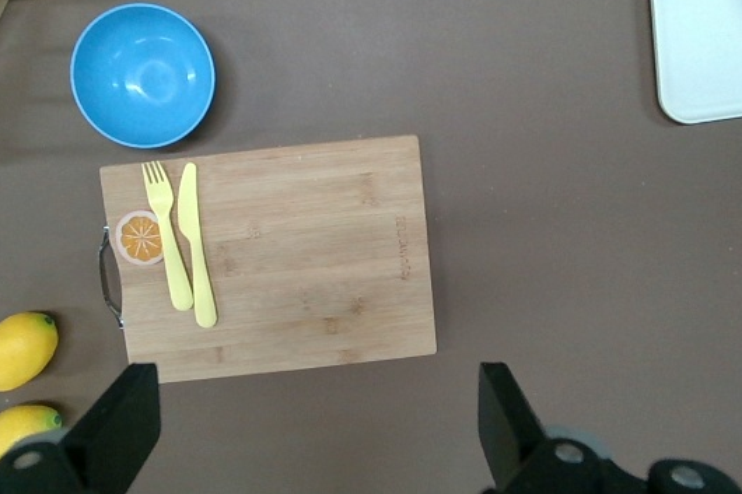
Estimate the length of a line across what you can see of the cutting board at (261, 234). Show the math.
Physical size ≈ 23.6 cm
Edges: (253, 150), (275, 371)
Size in the image = √((275 − 253)² + (371 − 150)²) = 222 px
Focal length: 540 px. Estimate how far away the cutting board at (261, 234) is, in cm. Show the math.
Depth = focal length × physical size / size in the image = 540 × 23.6 / 222 = 57.4 cm
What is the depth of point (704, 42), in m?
0.571
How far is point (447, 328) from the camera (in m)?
0.593
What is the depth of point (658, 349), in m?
0.603
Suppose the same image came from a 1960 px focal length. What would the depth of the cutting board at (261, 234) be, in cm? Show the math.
Depth = focal length × physical size / size in the image = 1960 × 23.6 / 222 = 208.4 cm
